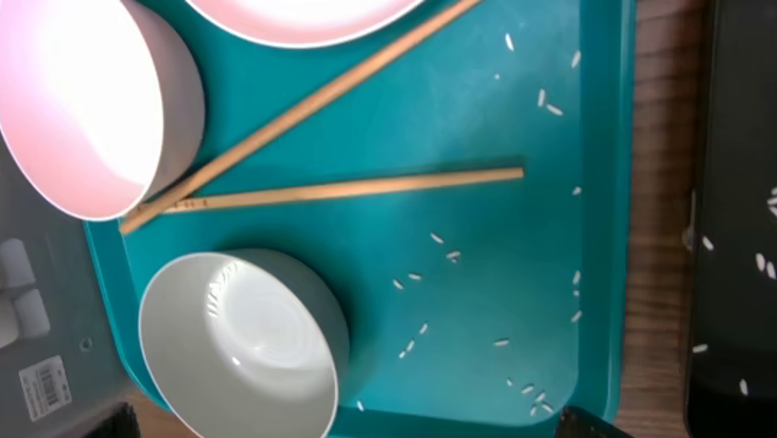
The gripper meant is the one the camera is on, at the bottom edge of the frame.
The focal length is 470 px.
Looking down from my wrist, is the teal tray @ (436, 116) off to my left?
no
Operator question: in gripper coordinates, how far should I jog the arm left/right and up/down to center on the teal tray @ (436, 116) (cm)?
It's 4.1 centimeters to the right and 4.2 centimeters up in the gripper's frame.
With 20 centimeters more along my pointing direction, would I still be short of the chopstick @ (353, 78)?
no
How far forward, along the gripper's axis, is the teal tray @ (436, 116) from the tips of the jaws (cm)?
That'd be 14.6 centimeters.
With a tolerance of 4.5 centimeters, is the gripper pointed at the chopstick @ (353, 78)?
no
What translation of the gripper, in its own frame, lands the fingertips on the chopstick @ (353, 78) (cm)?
The hand-frame displacement from the fingertips to the chopstick @ (353, 78) is 0.3 centimeters to the right, 5.7 centimeters up and 15.8 centimeters forward.
